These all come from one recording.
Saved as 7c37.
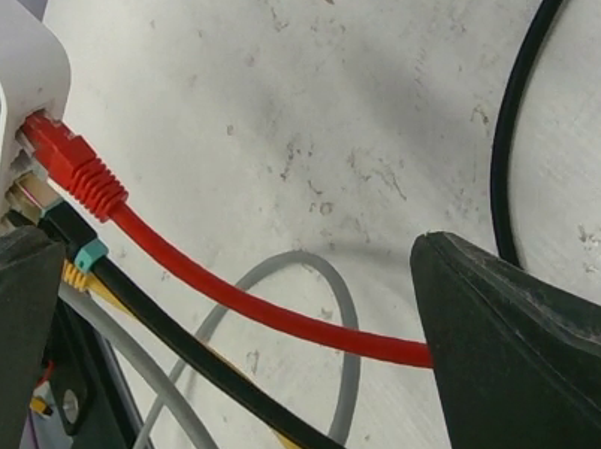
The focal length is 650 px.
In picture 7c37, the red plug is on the left.
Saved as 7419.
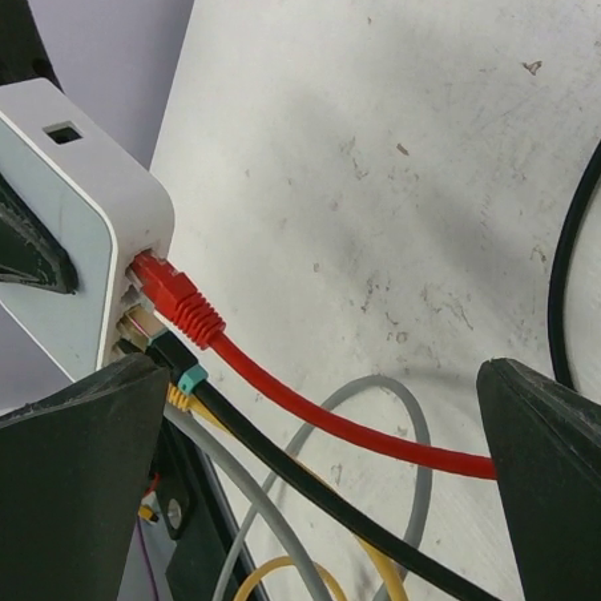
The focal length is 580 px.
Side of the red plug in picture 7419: left.
